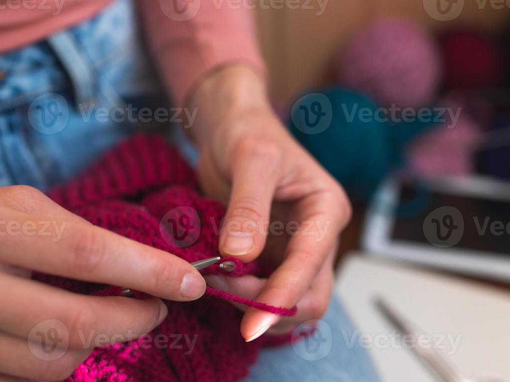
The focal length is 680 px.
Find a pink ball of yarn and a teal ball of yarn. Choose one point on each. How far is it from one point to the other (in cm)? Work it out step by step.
Pink ball of yarn: pixel (392, 64), depth ≈ 67.2 cm
Teal ball of yarn: pixel (346, 137), depth ≈ 63.4 cm
Offset across the image ≈ 9.1 cm
Depth offset = 67.2 − 63.4 = 3.8 cm
Total distance = √(offset across the image² + depth offset²) = √(9.1² + 3.8²) = 9.9 cm
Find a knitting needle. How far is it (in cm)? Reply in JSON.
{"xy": [198, 267], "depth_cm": 35.7}
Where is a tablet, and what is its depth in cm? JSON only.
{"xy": [471, 230], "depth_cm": 64.6}
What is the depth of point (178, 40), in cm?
47.6
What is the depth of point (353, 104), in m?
0.643
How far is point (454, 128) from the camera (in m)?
0.707
